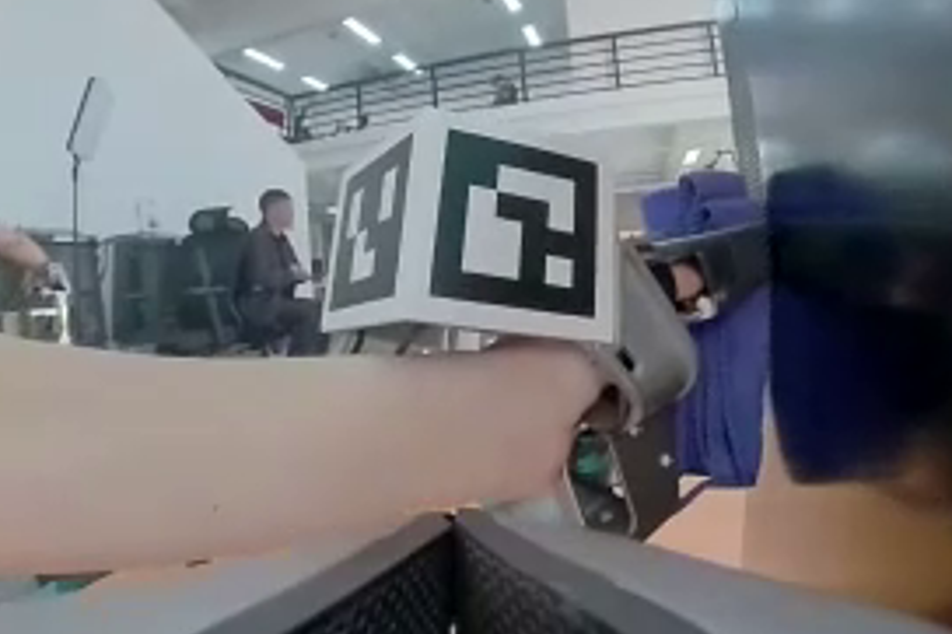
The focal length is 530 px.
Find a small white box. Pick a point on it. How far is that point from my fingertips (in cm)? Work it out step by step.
Where the fingertips would meet: pixel (414, 496), depth ≈ 10.7 cm
Small white box: pixel (474, 222), depth ≈ 15.6 cm
Ahead = object depth - fingertip depth = 15.6 - 10.7 = 4.9 cm
Right of the fingertips ≈ 1.5 cm
Down from the fingertips ≈ -6.1 cm
Straight-line distance = √(ahead² + right² + down²) = √(4.9² + 1.5² + (-6.1)²) = 8.0 cm
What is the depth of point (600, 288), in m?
0.16
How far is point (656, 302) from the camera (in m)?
0.17
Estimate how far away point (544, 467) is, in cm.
17.8
